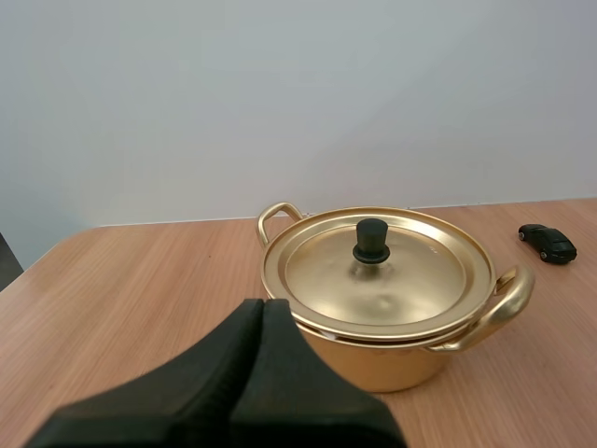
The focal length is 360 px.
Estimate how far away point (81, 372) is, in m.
0.289
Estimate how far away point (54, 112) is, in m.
0.442
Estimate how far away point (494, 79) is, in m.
0.417
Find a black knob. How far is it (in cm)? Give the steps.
Pixel: (371, 242)
Endpoints: (371, 218), (371, 263)
Span in pixels = 263 - 218 = 45 px
True span ≈ 3.3 cm
Depth = focal length × true span / span in pixels = 360 × 3.3 / 45 = 26.4 cm
